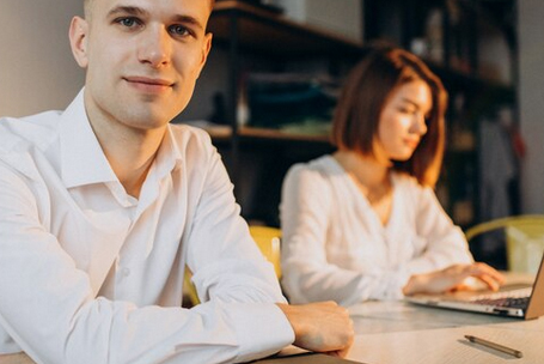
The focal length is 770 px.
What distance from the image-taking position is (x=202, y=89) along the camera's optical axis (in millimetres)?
2980

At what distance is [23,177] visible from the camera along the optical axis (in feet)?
4.02

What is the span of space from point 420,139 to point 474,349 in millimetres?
1278

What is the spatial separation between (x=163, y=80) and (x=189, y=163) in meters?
0.31

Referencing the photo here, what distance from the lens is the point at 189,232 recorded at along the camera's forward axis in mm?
1504

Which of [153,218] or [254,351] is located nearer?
[254,351]

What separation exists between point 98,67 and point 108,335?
0.47 metres

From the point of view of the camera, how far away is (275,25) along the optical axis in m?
2.75

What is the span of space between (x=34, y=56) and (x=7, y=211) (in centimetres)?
119

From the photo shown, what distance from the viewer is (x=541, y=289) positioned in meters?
1.51

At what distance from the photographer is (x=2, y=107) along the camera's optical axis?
2126 mm

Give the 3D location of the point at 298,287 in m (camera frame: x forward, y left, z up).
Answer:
(1.98, -0.07, -0.27)

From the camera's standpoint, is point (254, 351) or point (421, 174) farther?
point (421, 174)

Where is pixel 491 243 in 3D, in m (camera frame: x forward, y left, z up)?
(4.69, -1.32, -0.37)

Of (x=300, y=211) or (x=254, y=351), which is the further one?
(x=300, y=211)

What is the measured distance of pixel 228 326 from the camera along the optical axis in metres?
1.06

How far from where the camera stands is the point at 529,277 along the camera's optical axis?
222 cm

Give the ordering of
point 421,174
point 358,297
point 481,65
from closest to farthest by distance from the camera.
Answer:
point 358,297 < point 421,174 < point 481,65

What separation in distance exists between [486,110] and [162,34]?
4.12 m

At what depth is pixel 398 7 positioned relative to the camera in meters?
4.32

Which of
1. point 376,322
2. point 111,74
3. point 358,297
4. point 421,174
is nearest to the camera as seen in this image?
point 111,74

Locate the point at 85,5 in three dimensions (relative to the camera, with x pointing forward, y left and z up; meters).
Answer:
(1.32, 0.33, 0.31)

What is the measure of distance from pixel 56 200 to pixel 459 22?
3.74 meters
